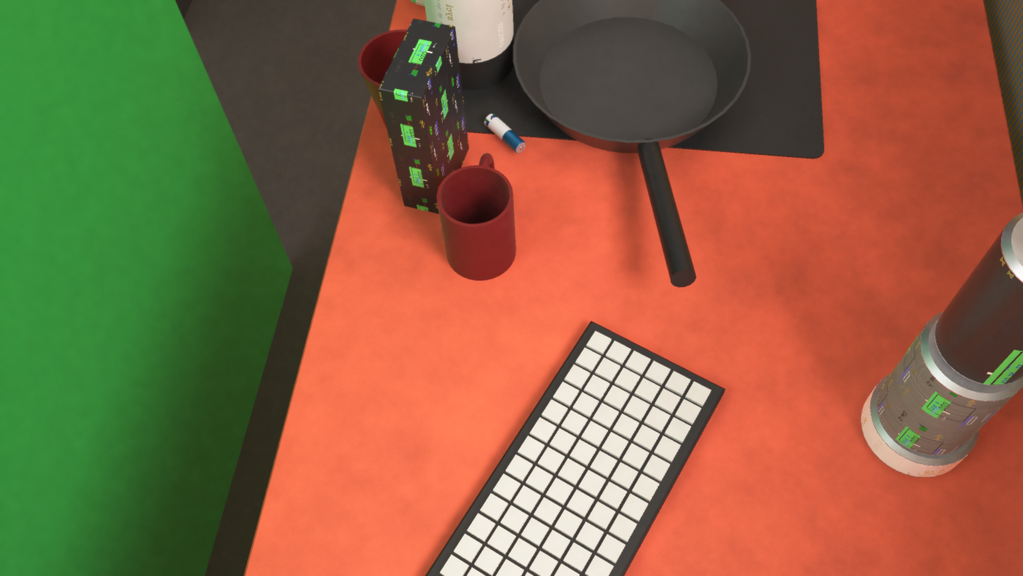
> The pan at pixel [635, 84] is how far from the spot at pixel [386, 63]? Use cm.
25.8 centimetres
> i need the depth for the spot at pixel [345, 60]
Use cm.
213.5 centimetres
> The pan at pixel [635, 84] or the box at pixel [425, 112], farther from camera?
the pan
> how far is the box at pixel [425, 112] from the battery at pixel [505, 133] in real life
Use cm.
16.6 centimetres
> Is it the case that the mug at pixel [478, 205] is closer to the camera than the spot at pixel [142, 3]? Reply YES or NO.
YES
